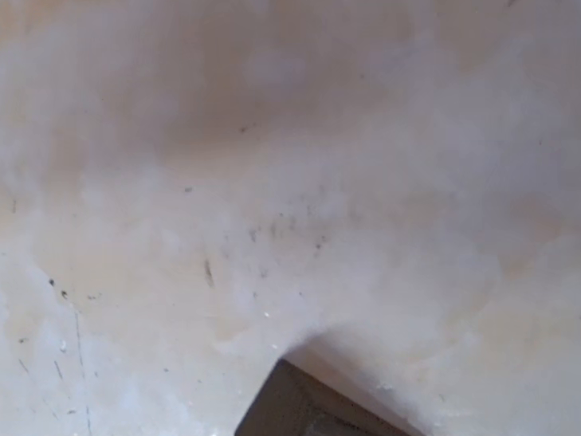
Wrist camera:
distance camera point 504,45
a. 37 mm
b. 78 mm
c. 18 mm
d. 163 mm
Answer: d
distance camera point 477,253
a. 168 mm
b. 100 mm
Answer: a
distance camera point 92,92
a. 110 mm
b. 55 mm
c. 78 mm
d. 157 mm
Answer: d
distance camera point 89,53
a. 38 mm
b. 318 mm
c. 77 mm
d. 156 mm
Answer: d
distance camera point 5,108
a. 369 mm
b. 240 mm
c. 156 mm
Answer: c
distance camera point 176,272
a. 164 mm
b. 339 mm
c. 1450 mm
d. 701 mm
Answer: a
